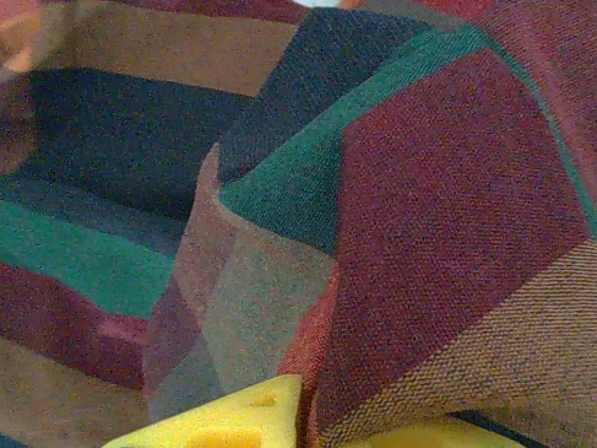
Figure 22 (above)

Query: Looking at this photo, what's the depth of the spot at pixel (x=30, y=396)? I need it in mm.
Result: 226 millimetres
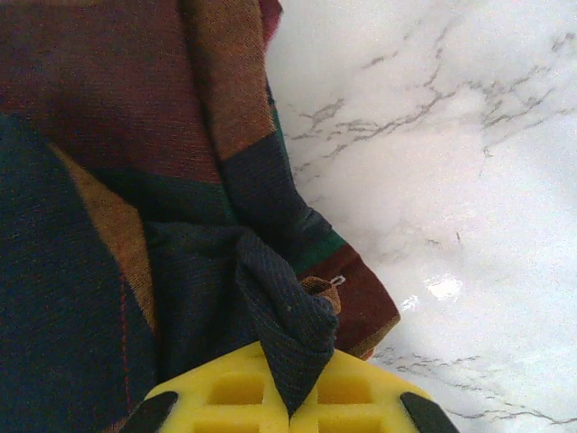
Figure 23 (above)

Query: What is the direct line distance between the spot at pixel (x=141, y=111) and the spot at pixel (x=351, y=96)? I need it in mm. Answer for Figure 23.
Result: 81 millimetres
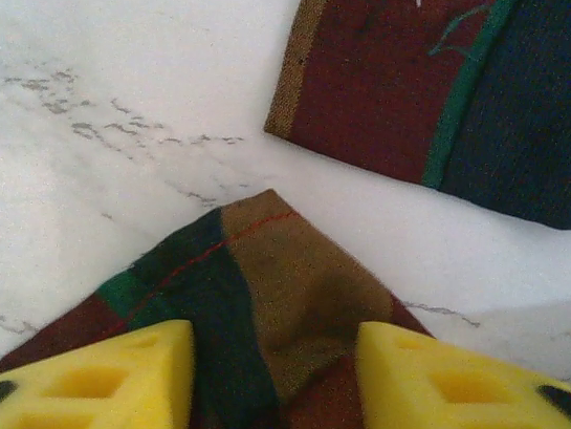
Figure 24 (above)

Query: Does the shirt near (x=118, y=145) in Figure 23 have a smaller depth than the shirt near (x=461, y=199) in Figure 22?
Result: no
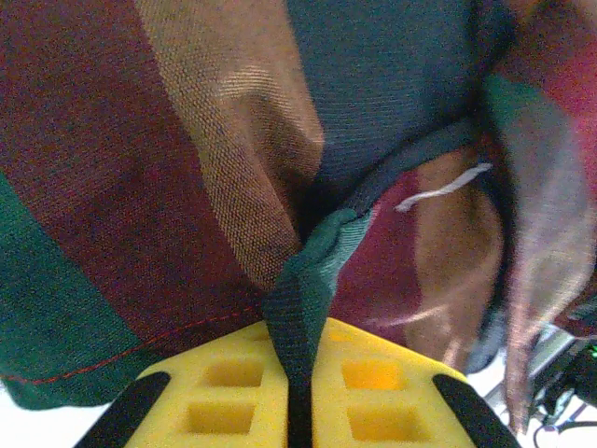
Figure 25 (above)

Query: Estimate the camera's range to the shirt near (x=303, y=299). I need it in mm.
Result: 69 millimetres
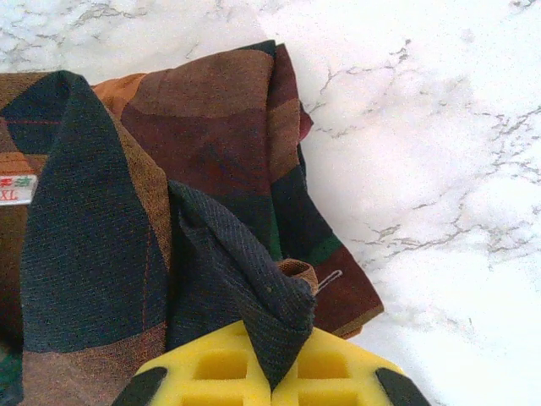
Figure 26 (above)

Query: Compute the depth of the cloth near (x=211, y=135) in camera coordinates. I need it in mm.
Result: 196 millimetres
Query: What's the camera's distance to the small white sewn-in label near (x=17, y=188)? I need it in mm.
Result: 128 millimetres
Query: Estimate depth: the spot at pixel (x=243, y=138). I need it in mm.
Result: 190 millimetres
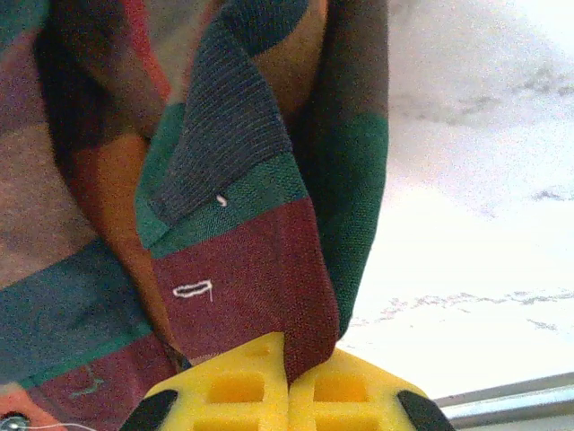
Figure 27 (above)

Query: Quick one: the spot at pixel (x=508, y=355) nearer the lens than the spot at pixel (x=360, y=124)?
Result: no
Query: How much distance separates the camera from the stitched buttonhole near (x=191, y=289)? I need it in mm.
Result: 112 millimetres
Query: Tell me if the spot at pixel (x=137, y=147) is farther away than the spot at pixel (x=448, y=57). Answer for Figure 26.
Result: no
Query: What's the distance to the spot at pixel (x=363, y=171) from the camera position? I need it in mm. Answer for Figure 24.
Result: 101 millimetres
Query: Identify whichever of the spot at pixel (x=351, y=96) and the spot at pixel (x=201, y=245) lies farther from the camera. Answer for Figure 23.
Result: the spot at pixel (x=351, y=96)
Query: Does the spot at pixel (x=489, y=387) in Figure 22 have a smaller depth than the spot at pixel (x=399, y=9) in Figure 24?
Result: yes
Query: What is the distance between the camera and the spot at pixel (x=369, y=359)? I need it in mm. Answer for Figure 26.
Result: 66 millimetres
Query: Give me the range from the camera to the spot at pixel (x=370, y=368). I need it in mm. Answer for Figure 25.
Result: 71 millimetres
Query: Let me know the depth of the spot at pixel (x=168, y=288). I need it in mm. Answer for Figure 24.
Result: 88 millimetres
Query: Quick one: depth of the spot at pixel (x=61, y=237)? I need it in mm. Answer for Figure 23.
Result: 85 millimetres
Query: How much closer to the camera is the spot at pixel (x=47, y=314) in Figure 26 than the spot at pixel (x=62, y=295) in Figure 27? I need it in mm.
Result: 42 millimetres
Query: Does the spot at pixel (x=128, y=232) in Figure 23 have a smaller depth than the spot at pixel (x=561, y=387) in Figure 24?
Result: no
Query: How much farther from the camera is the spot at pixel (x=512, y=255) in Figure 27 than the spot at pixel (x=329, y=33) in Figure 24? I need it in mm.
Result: 70 millimetres
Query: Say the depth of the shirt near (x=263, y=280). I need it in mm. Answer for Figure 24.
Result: 90 millimetres
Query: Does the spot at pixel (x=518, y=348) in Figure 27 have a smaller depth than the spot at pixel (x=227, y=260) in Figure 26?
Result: no
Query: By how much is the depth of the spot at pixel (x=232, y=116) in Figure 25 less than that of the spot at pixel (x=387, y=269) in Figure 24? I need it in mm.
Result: 28 millimetres
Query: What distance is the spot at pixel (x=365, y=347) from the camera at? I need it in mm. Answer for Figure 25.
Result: 74 millimetres
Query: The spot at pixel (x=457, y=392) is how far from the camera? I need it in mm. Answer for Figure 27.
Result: 205 millimetres
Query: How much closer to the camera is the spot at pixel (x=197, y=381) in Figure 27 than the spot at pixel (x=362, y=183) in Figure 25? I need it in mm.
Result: 36 millimetres
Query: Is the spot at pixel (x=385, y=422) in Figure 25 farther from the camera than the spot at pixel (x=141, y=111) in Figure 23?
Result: no
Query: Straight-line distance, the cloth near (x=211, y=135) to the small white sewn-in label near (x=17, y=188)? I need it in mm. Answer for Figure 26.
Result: 99 millimetres
